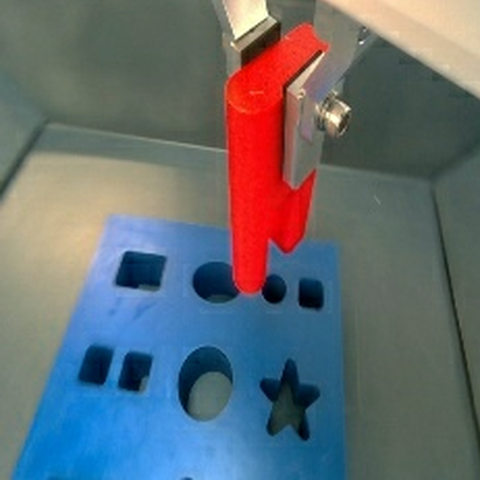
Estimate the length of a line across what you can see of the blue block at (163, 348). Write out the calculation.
Physical span ≈ 22.8 cm
Edge pixels: (61, 348), (341, 348)
Apparent span = 341 - 61 = 280 px
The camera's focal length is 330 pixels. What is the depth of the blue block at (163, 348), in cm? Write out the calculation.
Depth = focal length · physical span / apparent span = 330 · 22.8 / 280 = 26.9 cm
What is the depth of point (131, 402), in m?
0.243
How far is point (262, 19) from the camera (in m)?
0.128
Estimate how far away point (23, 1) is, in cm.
37.6
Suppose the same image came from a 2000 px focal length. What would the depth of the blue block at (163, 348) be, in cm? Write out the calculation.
Depth = focal length · physical span / apparent span = 2000 · 22.8 / 280 = 162.9 cm
